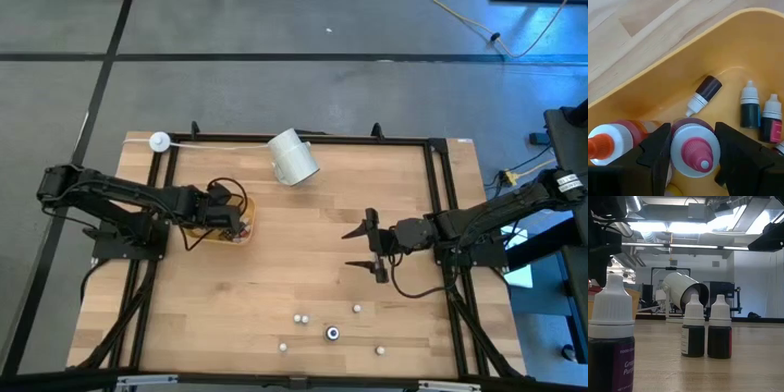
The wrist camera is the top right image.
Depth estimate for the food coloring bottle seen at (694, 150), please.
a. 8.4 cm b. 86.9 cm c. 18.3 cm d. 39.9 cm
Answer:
a. 8.4 cm
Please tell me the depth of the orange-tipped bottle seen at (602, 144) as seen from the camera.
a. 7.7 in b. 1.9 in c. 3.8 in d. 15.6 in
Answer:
c. 3.8 in
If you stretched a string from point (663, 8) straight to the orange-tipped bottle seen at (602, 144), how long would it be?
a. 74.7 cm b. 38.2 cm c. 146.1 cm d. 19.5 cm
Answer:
d. 19.5 cm
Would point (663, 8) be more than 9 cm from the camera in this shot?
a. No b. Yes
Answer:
b. Yes
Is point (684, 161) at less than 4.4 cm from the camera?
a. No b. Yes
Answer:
a. No
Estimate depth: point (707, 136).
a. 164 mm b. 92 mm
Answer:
b. 92 mm
